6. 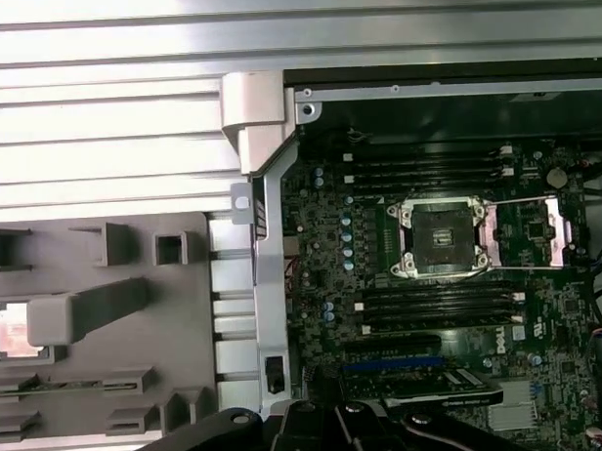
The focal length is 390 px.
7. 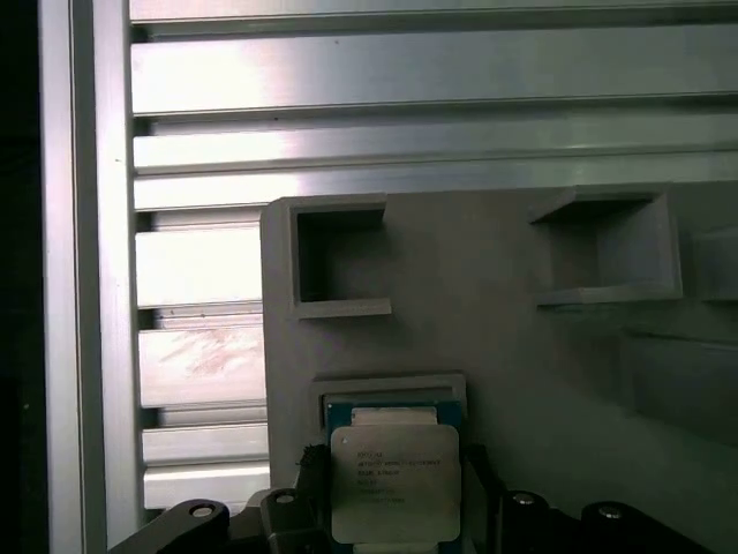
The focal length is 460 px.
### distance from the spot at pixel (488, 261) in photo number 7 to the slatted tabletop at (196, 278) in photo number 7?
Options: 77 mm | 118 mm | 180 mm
118 mm

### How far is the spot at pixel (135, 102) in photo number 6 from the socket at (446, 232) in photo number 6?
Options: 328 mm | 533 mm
328 mm

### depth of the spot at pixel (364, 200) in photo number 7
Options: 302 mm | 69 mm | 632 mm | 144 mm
144 mm

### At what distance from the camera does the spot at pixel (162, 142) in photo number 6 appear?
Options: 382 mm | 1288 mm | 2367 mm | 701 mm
382 mm

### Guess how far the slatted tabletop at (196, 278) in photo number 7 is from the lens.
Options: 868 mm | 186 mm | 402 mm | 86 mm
186 mm

